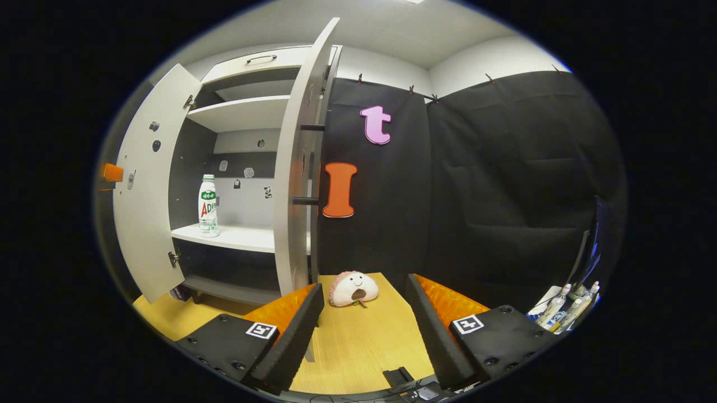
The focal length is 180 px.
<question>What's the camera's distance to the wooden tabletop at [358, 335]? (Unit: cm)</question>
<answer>That's 47 centimeters.</answer>
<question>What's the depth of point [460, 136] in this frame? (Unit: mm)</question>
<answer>Estimated at 841 millimeters.</answer>
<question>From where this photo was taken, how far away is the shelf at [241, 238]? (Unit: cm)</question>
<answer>Around 42 centimeters.</answer>
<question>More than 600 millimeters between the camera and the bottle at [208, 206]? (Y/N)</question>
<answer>N</answer>
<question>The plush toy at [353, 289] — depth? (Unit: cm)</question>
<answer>64 centimeters, roughly.</answer>
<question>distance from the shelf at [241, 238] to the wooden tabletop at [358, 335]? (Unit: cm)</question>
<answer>53 centimeters</answer>
